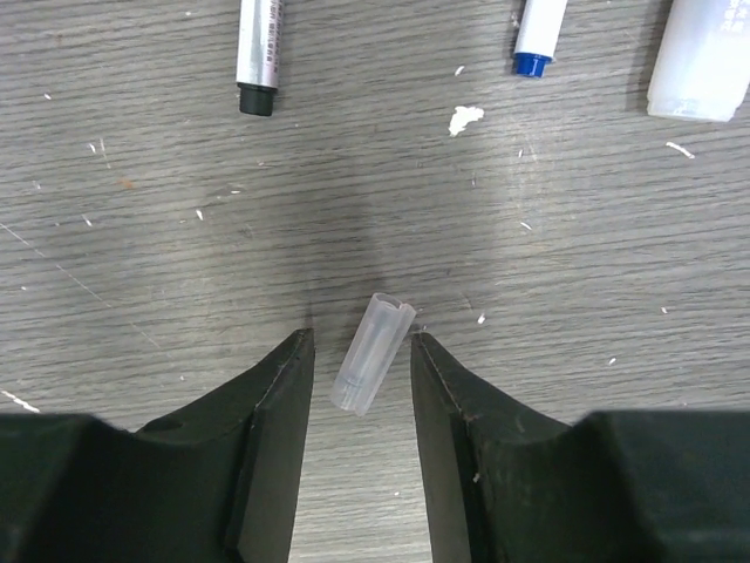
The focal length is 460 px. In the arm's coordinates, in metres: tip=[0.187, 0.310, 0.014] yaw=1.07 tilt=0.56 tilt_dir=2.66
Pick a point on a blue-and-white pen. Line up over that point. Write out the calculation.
Blue-and-white pen: at (534, 46)
Where the gripper would land: (362, 339)
Error right in the picture ≈ 0.045 m
Error up in the picture ≈ 0.085 m
Picture right, in the arm's axes = (cos(yaw), sin(yaw)) = (cos(1.07), sin(1.07)) = (0.480, 0.877)
Picture up, in the arm's axes = (-sin(yaw), cos(yaw)) = (-0.877, 0.480)
Move = error right * picture right + error up * picture up = 0.045 * (0.480, 0.877) + 0.085 * (-0.877, 0.480) = (-0.053, 0.080) m
Goal = tip + move = (0.187, 0.310) + (-0.053, 0.080) = (0.134, 0.390) m
Distance to move = sqrt((-0.053)^2 + 0.080^2) = 0.096 m
Lined up already (within 0.02 m)? 0.096 >= 0.02, so no
